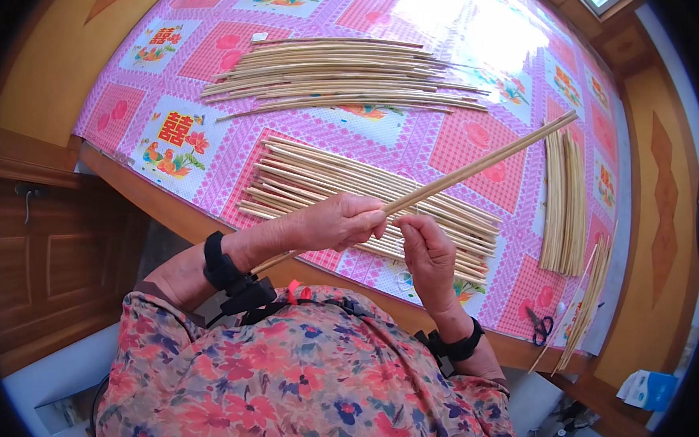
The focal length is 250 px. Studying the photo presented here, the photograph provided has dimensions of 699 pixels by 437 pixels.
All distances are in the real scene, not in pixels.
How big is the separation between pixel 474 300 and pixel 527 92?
0.71 m

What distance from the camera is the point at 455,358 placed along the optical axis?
0.927ft

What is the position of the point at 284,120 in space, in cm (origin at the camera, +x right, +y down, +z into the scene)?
(-14.9, -22.7, 52.4)

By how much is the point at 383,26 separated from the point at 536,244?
780 millimetres

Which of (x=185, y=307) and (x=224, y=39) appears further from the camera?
(x=224, y=39)

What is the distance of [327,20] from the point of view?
538 mm

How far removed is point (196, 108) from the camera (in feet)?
1.67

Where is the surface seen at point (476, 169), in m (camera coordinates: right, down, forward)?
(0.137, -0.054, 0.237)

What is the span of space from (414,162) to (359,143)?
0.14m

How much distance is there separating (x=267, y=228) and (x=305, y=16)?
66.9 centimetres

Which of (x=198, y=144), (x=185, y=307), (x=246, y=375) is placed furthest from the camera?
(x=198, y=144)

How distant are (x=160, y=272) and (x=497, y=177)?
726 millimetres

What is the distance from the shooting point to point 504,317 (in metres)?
0.55

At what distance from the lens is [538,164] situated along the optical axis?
0.59 meters

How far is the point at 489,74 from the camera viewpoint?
579mm

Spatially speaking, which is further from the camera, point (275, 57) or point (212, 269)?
point (275, 57)

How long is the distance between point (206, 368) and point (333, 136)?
0.50m

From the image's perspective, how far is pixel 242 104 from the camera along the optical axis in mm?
520

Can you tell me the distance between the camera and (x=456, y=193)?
0.55m

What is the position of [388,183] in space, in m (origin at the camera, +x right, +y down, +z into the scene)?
(0.087, -0.078, 0.537)

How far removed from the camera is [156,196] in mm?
506

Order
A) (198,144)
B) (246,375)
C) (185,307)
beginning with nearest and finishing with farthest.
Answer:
(246,375) < (185,307) < (198,144)

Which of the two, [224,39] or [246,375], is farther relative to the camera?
[224,39]
